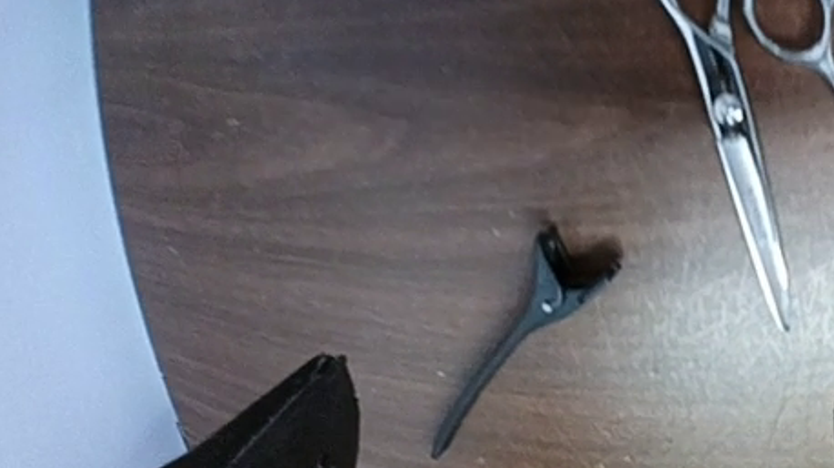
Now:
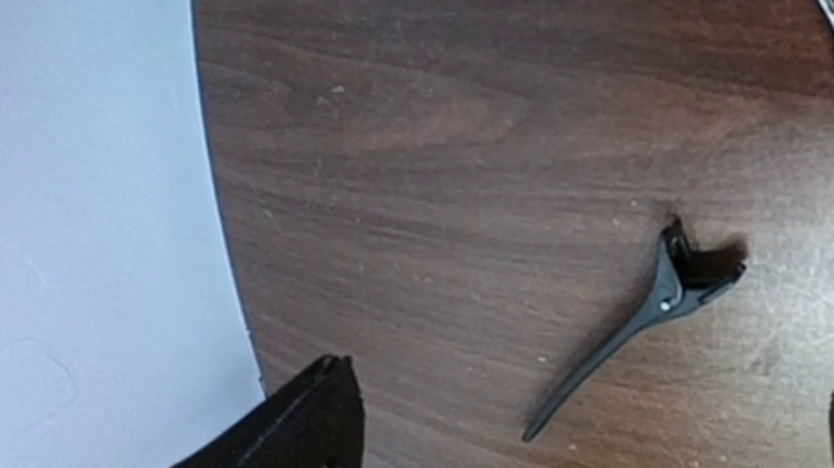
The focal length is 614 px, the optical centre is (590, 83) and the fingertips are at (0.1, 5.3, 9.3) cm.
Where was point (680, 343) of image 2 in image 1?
[568, 346]
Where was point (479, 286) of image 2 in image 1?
[376, 306]
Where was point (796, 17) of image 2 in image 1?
[649, 27]
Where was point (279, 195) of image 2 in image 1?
[182, 231]
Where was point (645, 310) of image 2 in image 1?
[529, 315]
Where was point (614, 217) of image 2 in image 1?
[494, 228]
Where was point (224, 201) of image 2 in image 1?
[131, 241]
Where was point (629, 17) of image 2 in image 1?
[496, 37]
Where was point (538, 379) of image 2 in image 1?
[438, 394]
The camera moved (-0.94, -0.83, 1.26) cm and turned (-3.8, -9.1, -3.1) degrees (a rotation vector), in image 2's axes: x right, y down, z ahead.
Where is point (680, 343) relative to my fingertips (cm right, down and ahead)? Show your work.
In image 1: (568, 346)
Lens distortion: large, but it mostly cancels out here
Without the rotation = (568, 346) rotated by (3.8, 9.1, 3.1) degrees = (652, 301)
Disparity in y = 301 − 343 = -42 px
Pixels from centre = 301 − 83 = 218 px
Depth = (focal length × move down − pixels from centre × move ahead) ÷ disparity = (614 × (-0.83) − 218 × 1.26) ÷ (-42) = (-509.62 − 274.68) ÷ (-42) = -784.3 ÷ (-42) = 18.7 cm
Right of the camera ≈ 2.9 cm
Down from the camera ≈ 8.5 cm
From the fingertips = (right, down, depth) − fingertips = (2.9, 8.5, 18.7) − (0.1, 5.3, 9.3) = (2.8, 3.2, 9.4) cm
If I closed now, would that point be between the fingertips? no
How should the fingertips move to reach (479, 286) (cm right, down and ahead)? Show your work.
In image 1: (376, 306)
Lens distortion: too large to triangulate
Estimated depth ≈ 20.7 cm
Right of the camera ≈ -3.9 cm
Down from the camera ≈ 7.2 cm
From the fingertips = (right, down, depth) − fingertips = (-3.9, 7.2, 20.7) − (0.1, 5.3, 9.3) = (-4.0, 1.9, 11.4) cm
If I closed now, would that point be between the fingertips? no
